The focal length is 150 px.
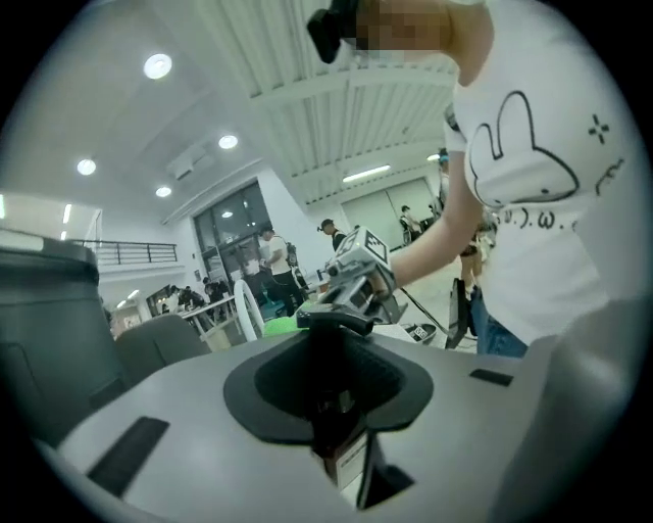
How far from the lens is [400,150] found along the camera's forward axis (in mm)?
2995

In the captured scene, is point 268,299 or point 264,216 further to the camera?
point 264,216

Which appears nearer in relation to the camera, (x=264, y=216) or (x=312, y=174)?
(x=312, y=174)

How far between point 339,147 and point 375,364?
309.3 cm

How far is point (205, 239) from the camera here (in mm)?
4768

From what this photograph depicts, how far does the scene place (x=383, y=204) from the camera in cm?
476.1

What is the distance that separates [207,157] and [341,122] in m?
3.926

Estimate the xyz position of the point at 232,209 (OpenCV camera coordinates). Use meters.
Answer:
(-3.212, -1.607, 4.798)

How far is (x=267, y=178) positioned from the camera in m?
4.486

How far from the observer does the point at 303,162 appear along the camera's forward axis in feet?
8.334

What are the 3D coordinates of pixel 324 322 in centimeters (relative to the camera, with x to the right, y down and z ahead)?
(0.1, 4.3, 9.5)

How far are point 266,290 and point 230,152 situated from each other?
4035 mm

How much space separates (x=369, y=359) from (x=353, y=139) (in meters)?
3.078

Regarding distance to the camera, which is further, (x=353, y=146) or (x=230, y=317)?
(x=353, y=146)

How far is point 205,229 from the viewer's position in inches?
187.54

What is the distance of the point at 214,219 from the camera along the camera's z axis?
477.2cm

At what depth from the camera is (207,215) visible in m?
4.750
